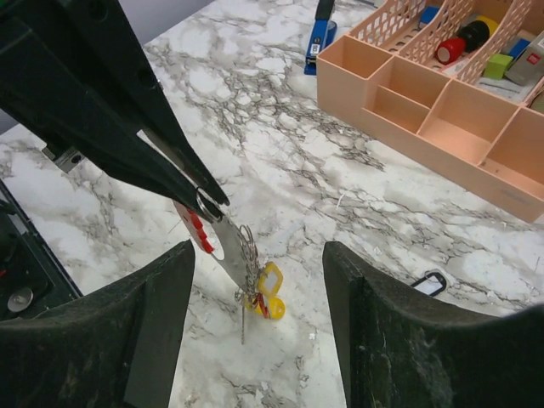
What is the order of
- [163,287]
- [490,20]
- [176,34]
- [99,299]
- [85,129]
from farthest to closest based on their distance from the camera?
[176,34] → [490,20] → [85,129] → [163,287] → [99,299]

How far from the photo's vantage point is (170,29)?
0.693 metres

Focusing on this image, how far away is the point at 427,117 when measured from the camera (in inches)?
16.24

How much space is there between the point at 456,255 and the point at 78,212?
1.619 ft

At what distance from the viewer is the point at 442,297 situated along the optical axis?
0.352 m

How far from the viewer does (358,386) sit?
9.6cm

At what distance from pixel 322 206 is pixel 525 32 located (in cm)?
43.3

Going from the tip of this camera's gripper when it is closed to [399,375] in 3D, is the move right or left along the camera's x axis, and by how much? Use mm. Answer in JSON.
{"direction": "right", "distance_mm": 32}

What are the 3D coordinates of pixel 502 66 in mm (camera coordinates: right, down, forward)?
(330, -200, 477)

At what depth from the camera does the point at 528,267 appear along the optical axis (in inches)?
14.12

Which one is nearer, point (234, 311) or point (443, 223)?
point (234, 311)

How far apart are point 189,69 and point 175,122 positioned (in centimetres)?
50.0

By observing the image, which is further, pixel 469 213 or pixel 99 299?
pixel 469 213

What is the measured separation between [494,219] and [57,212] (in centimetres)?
57.6

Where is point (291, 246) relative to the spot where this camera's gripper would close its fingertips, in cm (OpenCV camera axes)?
(2.8, 3.2, 25.5)

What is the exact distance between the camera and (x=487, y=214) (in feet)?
1.299

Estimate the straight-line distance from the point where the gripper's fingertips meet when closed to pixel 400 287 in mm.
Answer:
71

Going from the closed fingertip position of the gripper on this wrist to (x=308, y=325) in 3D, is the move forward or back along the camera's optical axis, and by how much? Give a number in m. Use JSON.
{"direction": "forward", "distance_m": 0.206}

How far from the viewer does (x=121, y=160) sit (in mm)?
159

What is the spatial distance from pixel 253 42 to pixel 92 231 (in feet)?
1.461

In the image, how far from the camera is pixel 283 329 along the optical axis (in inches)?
14.00

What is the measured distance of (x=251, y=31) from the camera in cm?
65.4

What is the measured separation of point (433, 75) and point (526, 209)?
191mm

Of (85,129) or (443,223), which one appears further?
(443,223)

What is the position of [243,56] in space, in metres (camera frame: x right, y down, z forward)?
(-0.055, -0.275, 0.615)

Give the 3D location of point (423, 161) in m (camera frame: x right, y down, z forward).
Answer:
(0.197, -0.057, 0.438)

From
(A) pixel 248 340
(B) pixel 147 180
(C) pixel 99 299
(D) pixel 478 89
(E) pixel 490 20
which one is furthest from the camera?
(E) pixel 490 20
